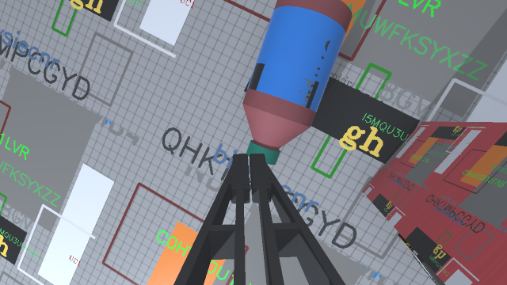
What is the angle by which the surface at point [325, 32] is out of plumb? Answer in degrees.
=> 59
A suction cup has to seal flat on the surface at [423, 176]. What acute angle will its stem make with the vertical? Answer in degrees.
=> 90
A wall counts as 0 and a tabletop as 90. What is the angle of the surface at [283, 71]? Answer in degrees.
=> 83
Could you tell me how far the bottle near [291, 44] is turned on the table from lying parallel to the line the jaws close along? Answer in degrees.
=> 70
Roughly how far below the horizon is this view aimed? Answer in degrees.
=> 79
